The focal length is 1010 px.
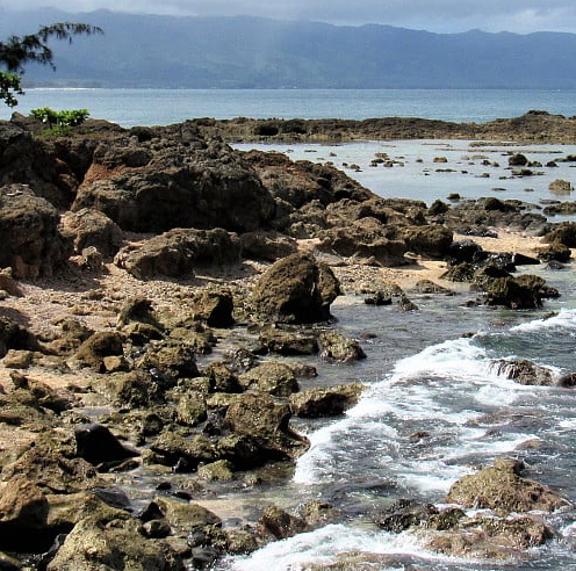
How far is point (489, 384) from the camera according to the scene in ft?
57.0

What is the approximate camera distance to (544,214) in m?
42.1

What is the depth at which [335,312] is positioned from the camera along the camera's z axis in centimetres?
2284

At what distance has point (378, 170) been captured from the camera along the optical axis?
62498mm

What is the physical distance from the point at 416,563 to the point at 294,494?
2228mm

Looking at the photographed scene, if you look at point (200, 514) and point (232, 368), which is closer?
point (200, 514)

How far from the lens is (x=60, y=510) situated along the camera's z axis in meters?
10.5

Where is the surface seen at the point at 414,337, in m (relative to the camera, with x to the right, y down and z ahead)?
(2.60, 1.06, 20.79)

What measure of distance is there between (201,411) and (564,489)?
5.25 metres

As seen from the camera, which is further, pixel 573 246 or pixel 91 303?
pixel 573 246

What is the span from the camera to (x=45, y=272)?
73.7 ft

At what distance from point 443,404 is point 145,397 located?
471 centimetres

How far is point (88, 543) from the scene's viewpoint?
31.7 feet

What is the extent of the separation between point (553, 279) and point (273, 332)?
11305mm

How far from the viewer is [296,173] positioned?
38.4 metres

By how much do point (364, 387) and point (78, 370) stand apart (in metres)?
4.68

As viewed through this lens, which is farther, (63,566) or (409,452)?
(409,452)

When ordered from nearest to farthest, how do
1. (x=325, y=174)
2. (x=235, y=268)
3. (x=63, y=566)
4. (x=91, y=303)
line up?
(x=63, y=566)
(x=91, y=303)
(x=235, y=268)
(x=325, y=174)

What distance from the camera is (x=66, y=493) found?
36.9 feet

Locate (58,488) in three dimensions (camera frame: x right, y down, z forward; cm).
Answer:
(-254, 224, 1133)

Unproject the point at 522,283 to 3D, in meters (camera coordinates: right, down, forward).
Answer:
(5.70, -0.04, 24.43)

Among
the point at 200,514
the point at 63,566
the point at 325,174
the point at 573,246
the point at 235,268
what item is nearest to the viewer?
the point at 63,566

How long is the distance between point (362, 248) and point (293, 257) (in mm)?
6273
